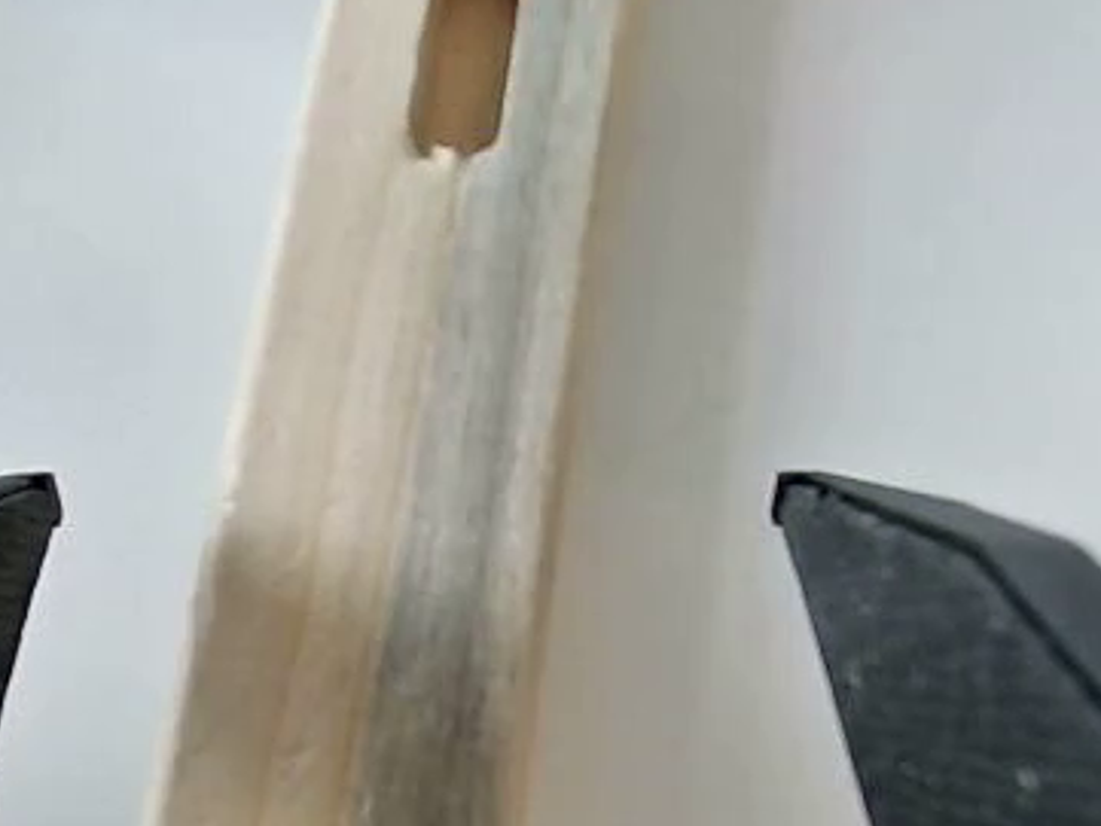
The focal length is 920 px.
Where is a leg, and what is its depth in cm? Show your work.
Location: (434, 364)
Edges: (250, 346), (564, 386)
Size in the image = √((564 - 250)² + (386 - 346)²) = 317 px
Actual size ≈ 3.7 cm
Depth = focal length · actual size / size in the image = 920 · 3.7 / 317 = 10.7 cm
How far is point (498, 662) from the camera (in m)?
0.10
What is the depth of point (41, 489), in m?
0.09
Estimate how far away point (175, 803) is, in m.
0.10
